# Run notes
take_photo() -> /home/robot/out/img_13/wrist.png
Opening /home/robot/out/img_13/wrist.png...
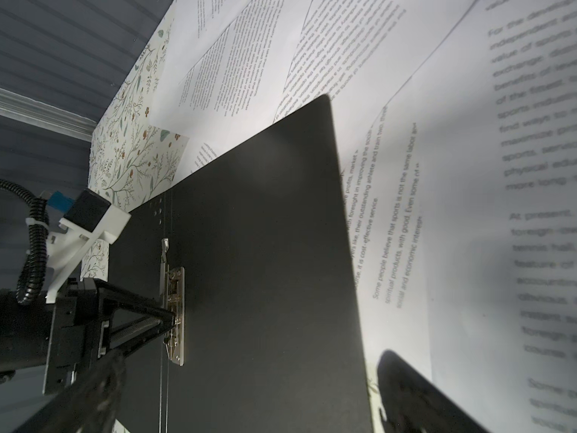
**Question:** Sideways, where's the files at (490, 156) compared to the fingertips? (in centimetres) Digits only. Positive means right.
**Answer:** 11.5

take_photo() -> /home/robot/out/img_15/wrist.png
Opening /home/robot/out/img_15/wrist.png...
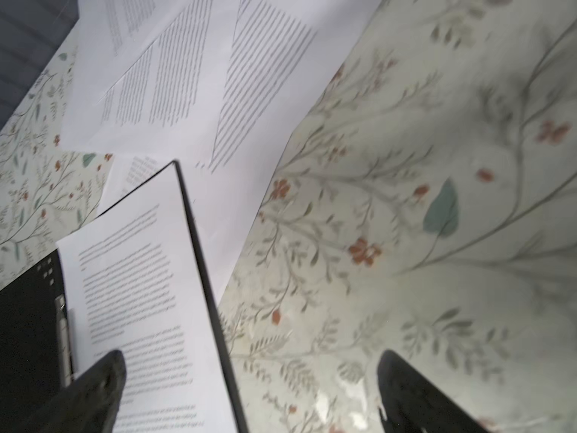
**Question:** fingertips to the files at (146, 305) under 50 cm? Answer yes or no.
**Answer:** Yes.

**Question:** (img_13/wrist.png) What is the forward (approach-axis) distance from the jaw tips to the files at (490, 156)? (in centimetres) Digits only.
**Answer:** 5.7

